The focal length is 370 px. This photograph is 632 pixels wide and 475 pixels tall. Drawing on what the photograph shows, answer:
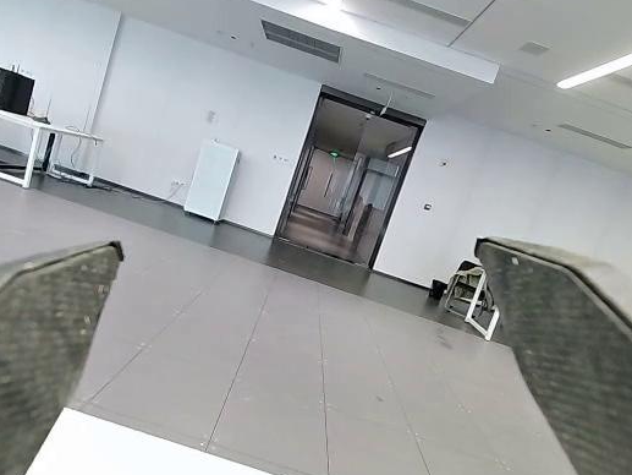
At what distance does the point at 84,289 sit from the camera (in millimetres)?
82

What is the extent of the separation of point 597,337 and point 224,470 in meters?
0.442

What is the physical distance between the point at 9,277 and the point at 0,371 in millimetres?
15

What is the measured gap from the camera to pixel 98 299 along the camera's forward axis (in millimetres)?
88

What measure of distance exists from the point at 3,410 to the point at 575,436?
92 mm

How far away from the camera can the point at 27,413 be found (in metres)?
0.064

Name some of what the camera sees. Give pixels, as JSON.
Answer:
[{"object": "white cabinet", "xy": [208, 180]}, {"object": "desk", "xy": [17, 140]}, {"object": "dark-framed doorway", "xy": [347, 185]}]

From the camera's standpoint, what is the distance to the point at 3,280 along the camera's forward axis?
6.0 centimetres

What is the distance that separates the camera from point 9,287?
6.0 cm

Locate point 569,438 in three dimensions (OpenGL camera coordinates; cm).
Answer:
(4.4, -3.5, -6.3)

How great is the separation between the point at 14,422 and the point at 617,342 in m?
0.094

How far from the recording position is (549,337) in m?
0.068

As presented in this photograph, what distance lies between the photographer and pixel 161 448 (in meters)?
0.403

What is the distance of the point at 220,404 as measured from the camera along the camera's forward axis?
164.3 centimetres

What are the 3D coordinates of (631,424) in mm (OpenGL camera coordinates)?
(44, -26, -51)
